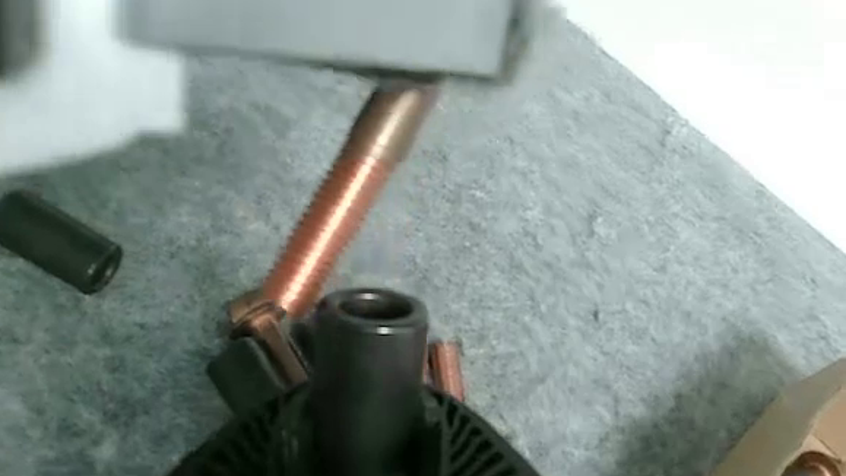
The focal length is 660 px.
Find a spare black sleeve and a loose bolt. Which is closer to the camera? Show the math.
Spare black sleeve: at (53, 240), depth ≈ 18.9 cm
Loose bolt: at (335, 212), depth ≈ 9.8 cm
Comparison: 9.8 < 18.9
Closer to the camera: loose bolt
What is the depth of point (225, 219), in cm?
23.2
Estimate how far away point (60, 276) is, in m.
0.191
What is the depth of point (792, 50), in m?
0.375
